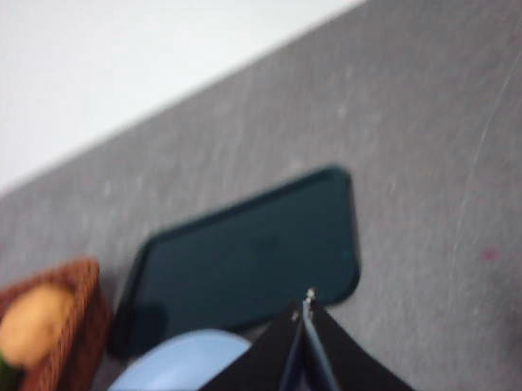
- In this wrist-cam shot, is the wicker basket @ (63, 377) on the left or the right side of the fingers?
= left
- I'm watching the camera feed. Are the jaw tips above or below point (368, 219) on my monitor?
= below
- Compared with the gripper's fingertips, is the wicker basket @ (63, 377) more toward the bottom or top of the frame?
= bottom
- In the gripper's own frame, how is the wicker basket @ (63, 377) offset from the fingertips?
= left: 20.8 centimeters, then down: 18.3 centimeters, then forward: 19.7 centimeters
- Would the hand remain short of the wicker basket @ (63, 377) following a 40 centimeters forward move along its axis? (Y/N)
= N
